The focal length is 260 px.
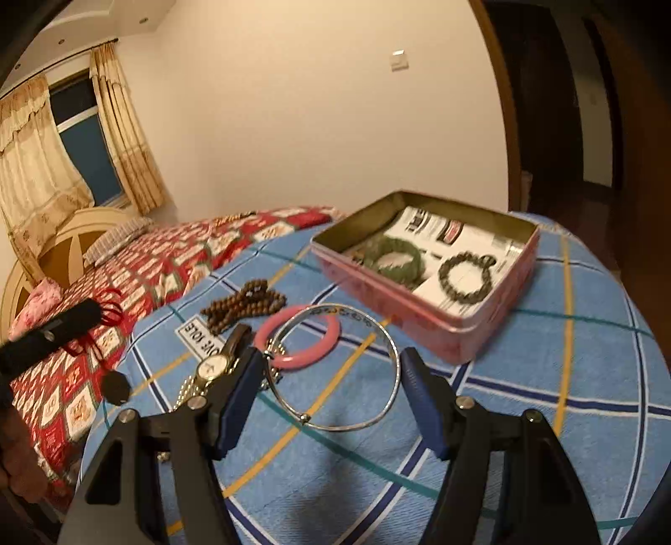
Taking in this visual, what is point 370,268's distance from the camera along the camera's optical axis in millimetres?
270

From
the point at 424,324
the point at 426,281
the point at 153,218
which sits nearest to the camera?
the point at 424,324

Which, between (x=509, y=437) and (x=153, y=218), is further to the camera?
(x=153, y=218)

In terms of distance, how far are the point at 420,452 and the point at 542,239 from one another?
0.259 meters

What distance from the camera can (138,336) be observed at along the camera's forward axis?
260 mm

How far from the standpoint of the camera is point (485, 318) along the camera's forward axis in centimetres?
14.0

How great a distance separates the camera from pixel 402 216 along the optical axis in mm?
327

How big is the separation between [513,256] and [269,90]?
1608mm

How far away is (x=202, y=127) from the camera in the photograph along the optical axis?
1604mm

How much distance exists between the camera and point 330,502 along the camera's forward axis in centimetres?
10.5

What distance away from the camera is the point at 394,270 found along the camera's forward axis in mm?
247

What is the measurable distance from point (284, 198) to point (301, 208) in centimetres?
114.4

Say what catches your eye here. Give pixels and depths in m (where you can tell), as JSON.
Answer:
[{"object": "curtained window", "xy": [84, 138]}, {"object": "blue cloth", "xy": [545, 377]}, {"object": "pink bangle", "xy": [299, 341]}, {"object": "thin silver bangle", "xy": [335, 367]}, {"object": "dark bead bracelet", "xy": [466, 273]}, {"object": "gold watch", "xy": [209, 369], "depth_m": 0.202}]

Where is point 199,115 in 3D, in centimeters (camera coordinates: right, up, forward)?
(-102.1, 137.0, 153.1)

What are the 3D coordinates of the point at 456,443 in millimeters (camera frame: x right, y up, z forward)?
(38, -46, 58)

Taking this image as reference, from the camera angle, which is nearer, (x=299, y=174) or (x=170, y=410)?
(x=170, y=410)

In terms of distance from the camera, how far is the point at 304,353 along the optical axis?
0.198 m

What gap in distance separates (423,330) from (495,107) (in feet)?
3.882
